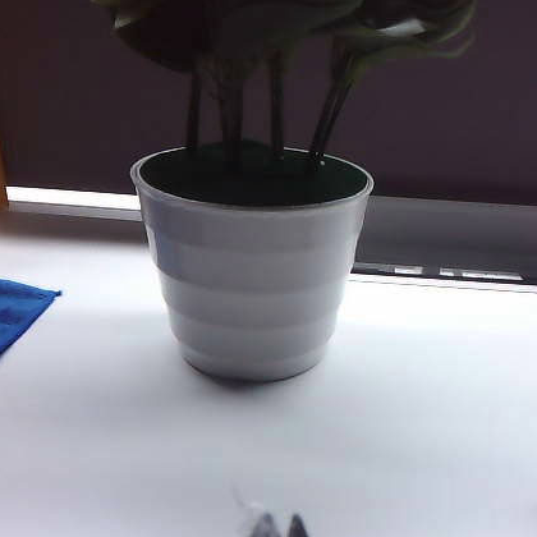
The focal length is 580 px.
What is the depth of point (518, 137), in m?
0.649
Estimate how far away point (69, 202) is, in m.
0.679
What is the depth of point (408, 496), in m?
0.313
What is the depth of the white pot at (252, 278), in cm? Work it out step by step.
Actual size ≈ 12.5 cm
Edge pixels: (157, 264), (348, 273)
Size in the image = √((348 − 157)² + (273 − 264)²) = 191 px
Distance = focal length × actual size ÷ size in the image = 580 × 12.5 ÷ 191 = 38.0 cm
